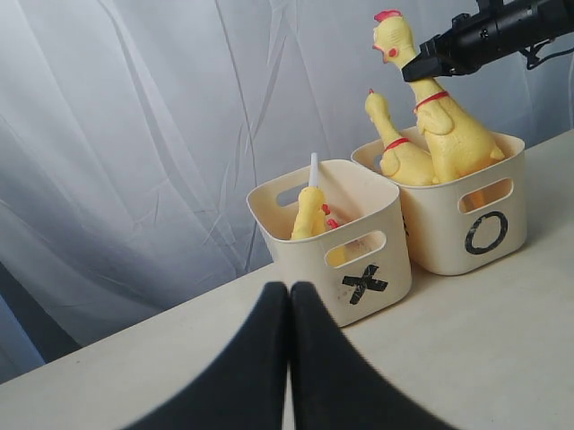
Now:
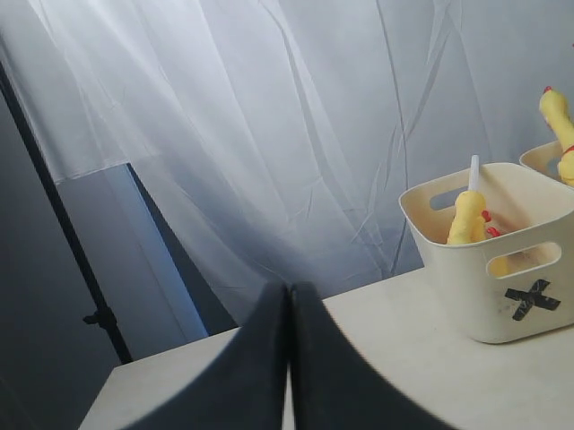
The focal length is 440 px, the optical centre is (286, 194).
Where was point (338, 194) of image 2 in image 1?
[187, 196]
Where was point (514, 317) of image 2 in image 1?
[351, 302]
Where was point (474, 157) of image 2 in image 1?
[313, 154]
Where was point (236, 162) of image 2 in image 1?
[66, 165]
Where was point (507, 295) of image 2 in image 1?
[344, 282]
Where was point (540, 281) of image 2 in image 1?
[370, 266]
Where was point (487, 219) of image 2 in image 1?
[327, 212]
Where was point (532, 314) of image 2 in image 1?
[365, 297]
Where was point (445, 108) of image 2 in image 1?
[286, 108]
